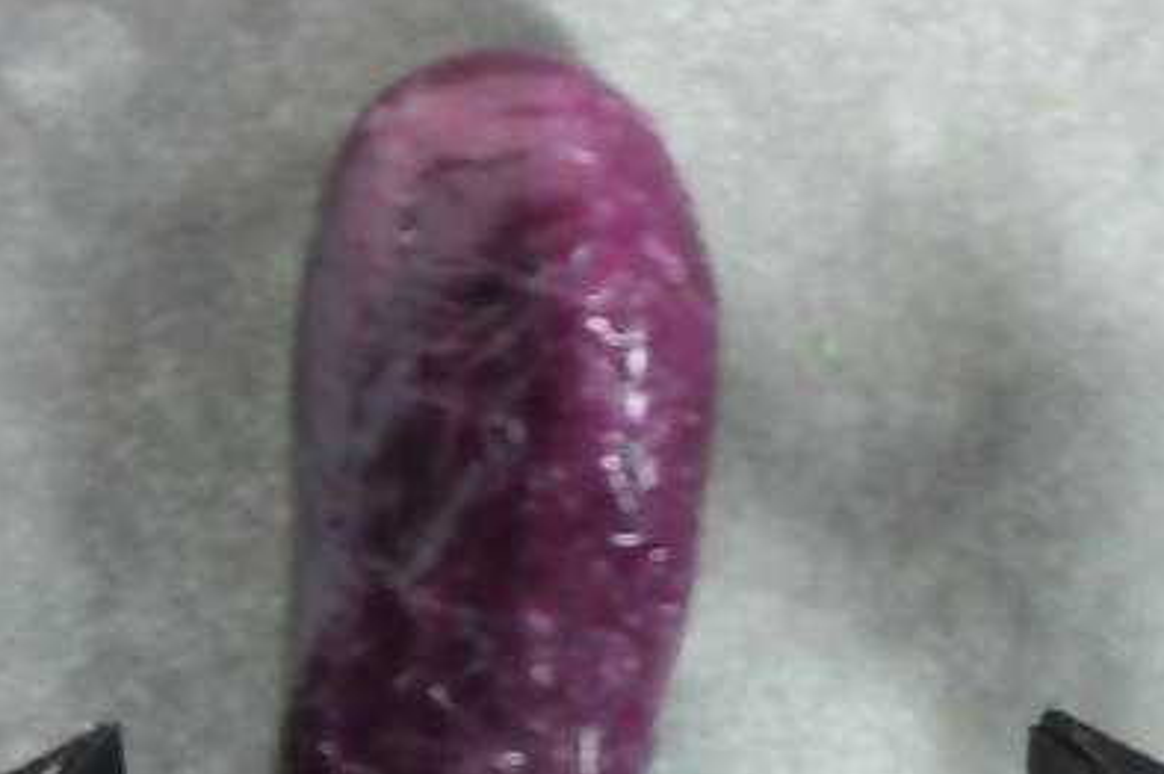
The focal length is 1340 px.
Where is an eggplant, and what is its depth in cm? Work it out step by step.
Location: (485, 672)
Opposite edges: (294, 618), (674, 649)
Size in pixels = sqrt((674 - 294)^2 + (649 - 618)^2) = 381 px
True size: about 3.7 cm
Depth = focal length * true size / size in pixels = 1340 * 3.7 / 381 = 13.0 cm
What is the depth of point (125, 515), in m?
0.16
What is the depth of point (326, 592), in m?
0.13
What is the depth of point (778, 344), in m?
0.15
